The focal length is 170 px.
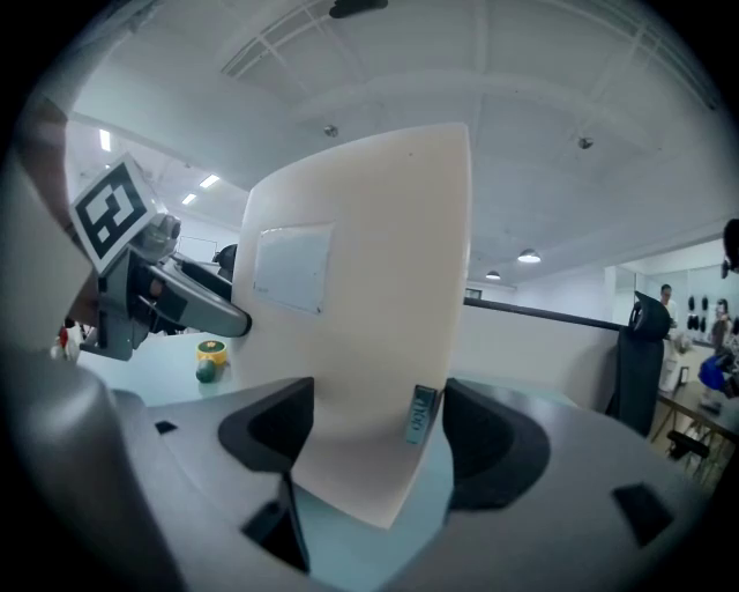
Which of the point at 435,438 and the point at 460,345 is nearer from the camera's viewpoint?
the point at 435,438

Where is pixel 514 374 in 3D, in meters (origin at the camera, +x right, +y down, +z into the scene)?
(0.505, 0.298, 0.498)

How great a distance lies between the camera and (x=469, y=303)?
1.882 ft

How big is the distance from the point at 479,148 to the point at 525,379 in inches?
132.90

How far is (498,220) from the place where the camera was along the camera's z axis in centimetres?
388.5

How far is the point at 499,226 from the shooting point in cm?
411.2

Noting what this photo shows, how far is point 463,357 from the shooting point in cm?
56.5

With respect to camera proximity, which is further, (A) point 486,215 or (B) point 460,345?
(A) point 486,215

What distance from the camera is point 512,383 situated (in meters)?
0.476

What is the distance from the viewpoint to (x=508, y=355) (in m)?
0.510

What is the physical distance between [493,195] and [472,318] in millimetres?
4094

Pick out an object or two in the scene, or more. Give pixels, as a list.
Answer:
- small green tag (423, 413)

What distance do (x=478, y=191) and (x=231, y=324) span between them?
4445 mm

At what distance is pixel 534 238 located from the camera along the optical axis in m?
3.972

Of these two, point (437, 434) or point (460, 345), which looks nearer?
point (437, 434)

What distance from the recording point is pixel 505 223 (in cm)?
391.1

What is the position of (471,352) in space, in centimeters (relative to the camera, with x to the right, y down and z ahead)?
(34.2, 21.4, 55.6)

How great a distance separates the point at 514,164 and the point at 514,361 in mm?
3556
